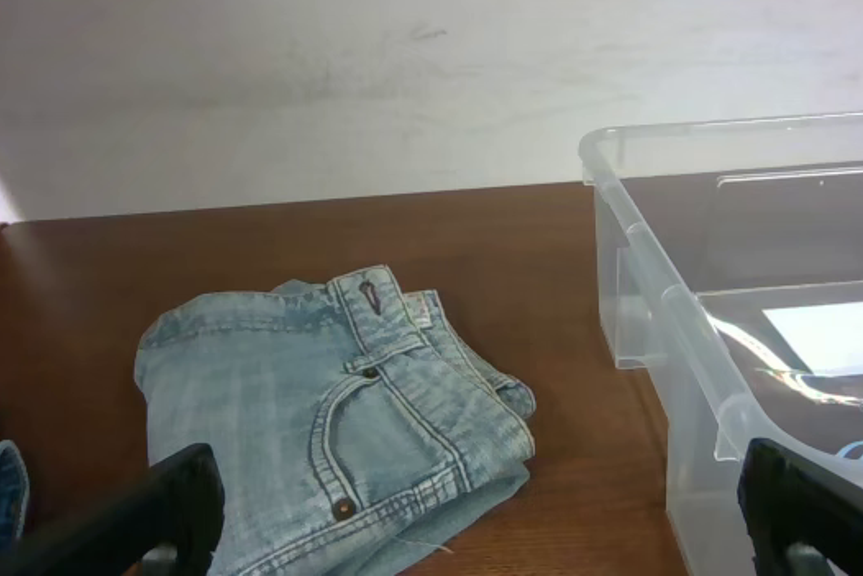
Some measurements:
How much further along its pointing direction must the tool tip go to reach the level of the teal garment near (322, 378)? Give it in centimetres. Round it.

19 centimetres along the approach axis.

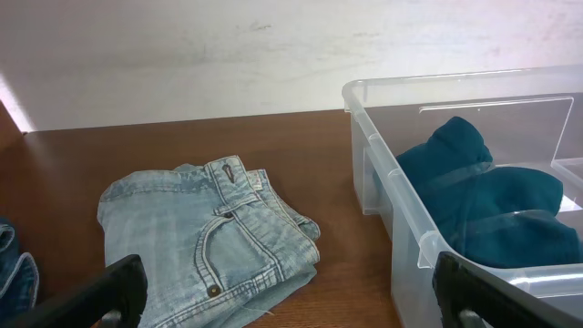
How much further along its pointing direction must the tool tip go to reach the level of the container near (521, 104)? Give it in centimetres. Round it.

28 centimetres along the approach axis.

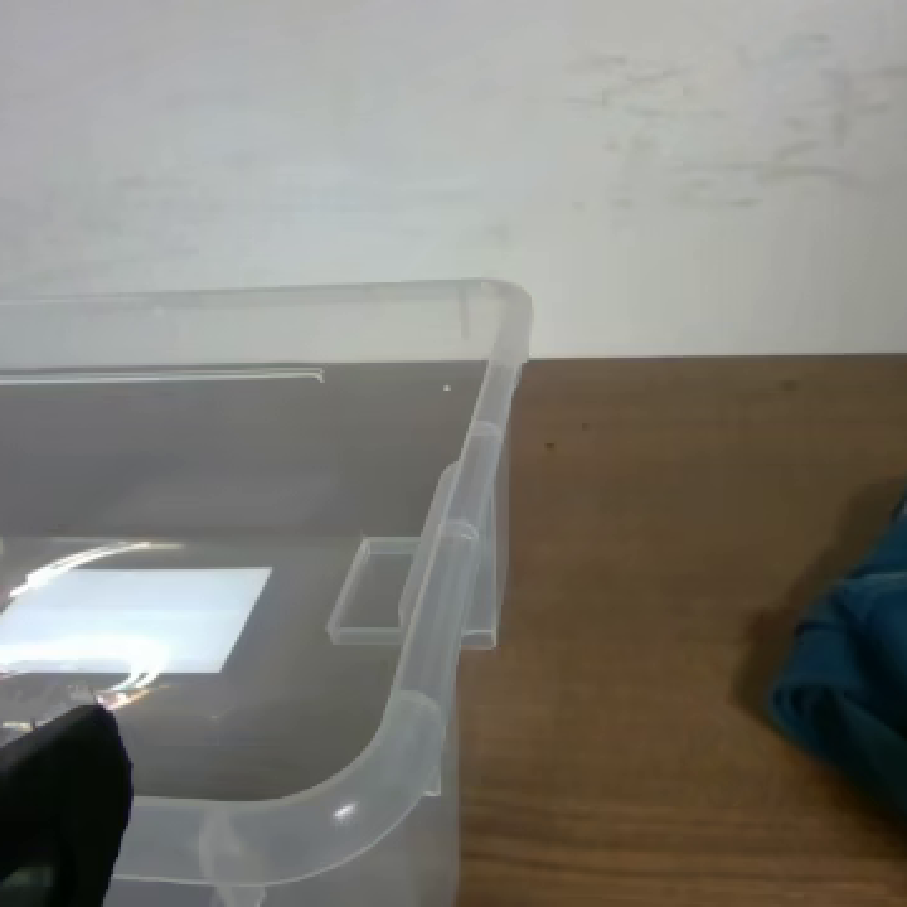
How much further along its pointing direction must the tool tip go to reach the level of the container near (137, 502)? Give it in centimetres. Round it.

29 centimetres along the approach axis.

